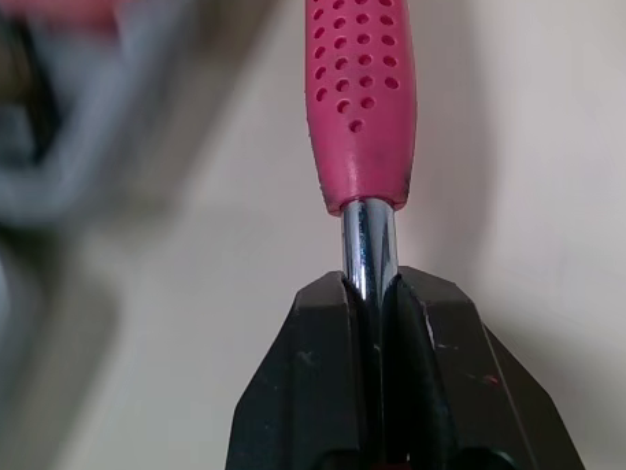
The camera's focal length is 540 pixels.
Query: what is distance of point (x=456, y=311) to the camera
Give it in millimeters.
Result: About 73 millimeters.
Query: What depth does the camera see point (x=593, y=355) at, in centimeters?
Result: It's roughly 10.6 centimeters from the lens.
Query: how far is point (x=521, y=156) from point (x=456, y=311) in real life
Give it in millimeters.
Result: About 67 millimeters, straight-line.
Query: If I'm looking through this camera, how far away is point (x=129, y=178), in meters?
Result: It's about 0.137 meters away.
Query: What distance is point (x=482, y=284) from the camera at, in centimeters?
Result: 11.6 centimeters, roughly.
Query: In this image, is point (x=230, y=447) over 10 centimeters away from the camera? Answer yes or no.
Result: No
